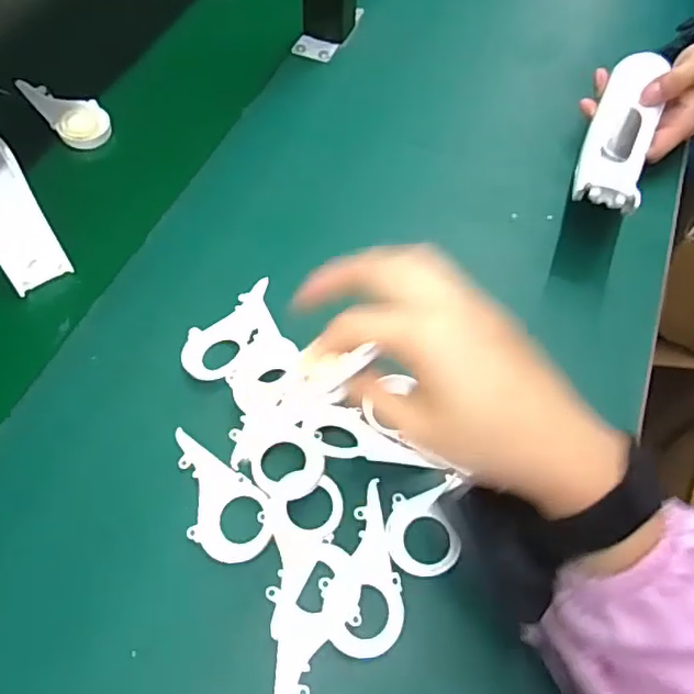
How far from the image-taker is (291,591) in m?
0.35

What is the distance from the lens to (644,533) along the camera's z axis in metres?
0.27

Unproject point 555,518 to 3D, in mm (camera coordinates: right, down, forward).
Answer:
(91, 75, 271)

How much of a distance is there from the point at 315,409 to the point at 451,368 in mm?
145

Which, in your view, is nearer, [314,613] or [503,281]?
[314,613]

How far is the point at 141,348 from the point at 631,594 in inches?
13.07

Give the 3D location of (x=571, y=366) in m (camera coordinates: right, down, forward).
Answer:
(0.164, 0.014, 0.454)

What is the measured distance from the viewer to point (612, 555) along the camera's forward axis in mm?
277

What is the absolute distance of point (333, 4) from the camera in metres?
0.60

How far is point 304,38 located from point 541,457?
530mm

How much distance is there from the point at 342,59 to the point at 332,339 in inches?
17.24

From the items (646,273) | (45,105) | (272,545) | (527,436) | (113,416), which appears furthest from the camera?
(45,105)

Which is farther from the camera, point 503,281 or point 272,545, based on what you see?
point 503,281

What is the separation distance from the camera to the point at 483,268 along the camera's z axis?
50.4cm

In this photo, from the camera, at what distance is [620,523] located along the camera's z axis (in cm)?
26.4

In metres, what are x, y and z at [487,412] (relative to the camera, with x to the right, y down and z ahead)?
(0.061, 0.029, 0.273)

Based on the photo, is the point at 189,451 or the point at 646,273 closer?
the point at 189,451

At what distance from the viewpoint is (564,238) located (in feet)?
1.67

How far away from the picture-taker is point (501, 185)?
54.7 centimetres

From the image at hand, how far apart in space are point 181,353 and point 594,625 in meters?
0.30

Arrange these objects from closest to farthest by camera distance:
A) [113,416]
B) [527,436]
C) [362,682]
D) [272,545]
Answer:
[527,436] < [362,682] < [272,545] < [113,416]

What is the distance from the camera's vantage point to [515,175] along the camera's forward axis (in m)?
0.56

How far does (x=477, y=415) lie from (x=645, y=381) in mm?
226
